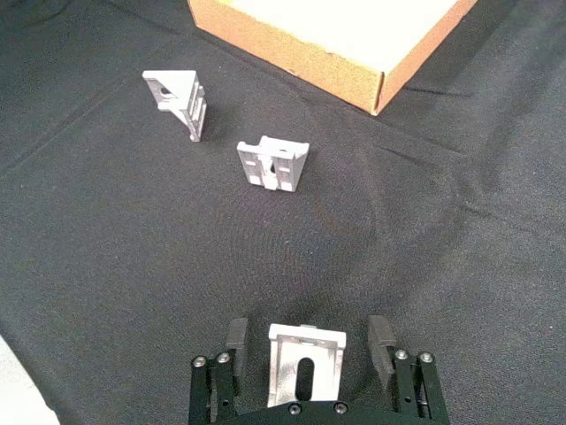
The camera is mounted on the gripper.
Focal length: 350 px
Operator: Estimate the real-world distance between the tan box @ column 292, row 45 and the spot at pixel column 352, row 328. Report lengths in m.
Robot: 0.209 m
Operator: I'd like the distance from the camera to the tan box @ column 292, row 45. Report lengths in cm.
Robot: 26.7 cm
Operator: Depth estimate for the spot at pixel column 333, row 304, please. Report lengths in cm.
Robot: 20.7 cm
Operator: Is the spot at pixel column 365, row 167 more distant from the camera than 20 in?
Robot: no
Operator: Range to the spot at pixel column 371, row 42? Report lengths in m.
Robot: 0.260 m
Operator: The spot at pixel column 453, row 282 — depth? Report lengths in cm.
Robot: 20.8 cm
